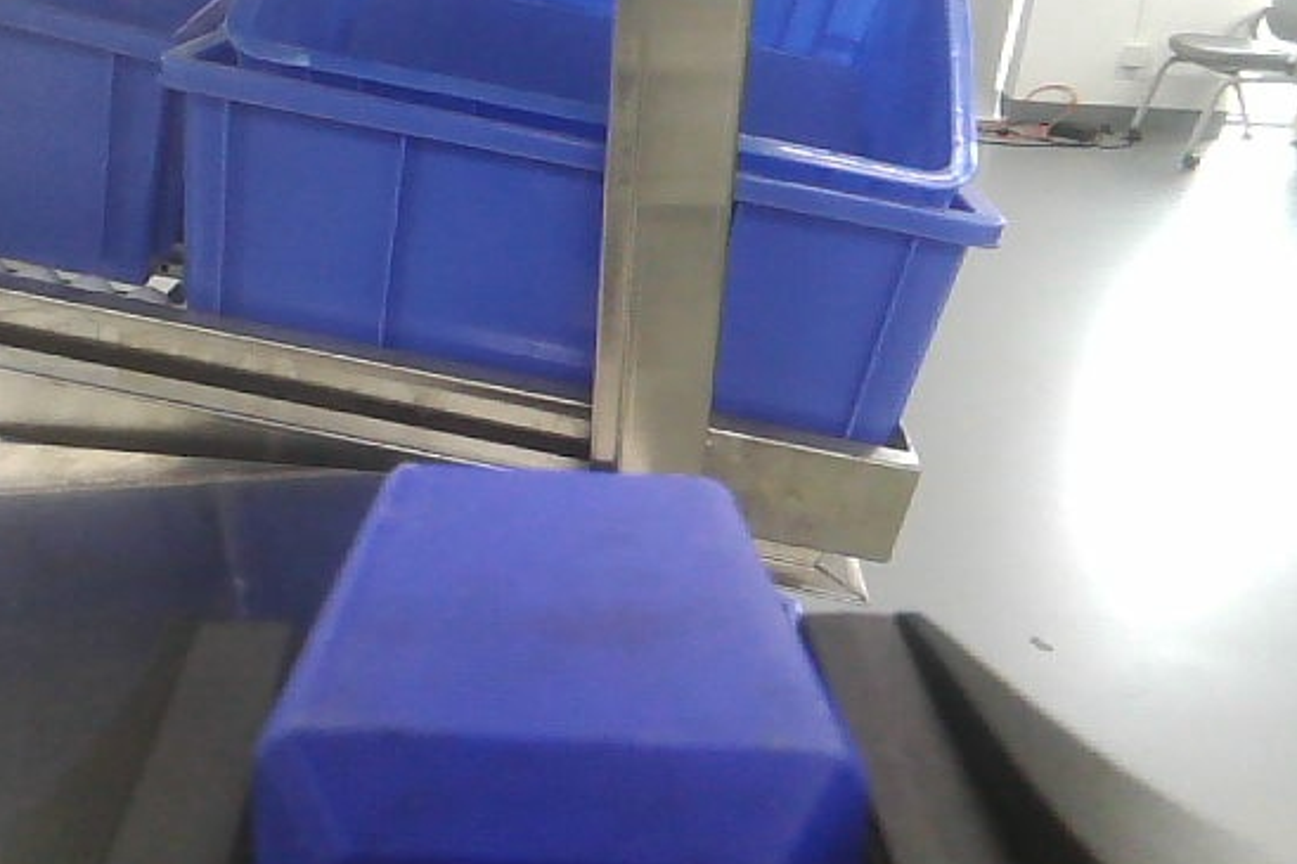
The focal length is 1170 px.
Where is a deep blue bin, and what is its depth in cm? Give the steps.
Pixel: (559, 758)
Edge pixels: (268, 725), (841, 725)
Size in pixels = 841 − 268 = 573 px
Actual size ≈ 3.9 cm
Distance from the camera = focal length × actual size / size in pixels = 1170 × 3.9 / 573 = 8.0 cm
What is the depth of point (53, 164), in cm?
70.9
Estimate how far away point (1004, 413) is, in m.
2.279
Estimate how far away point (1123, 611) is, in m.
1.718
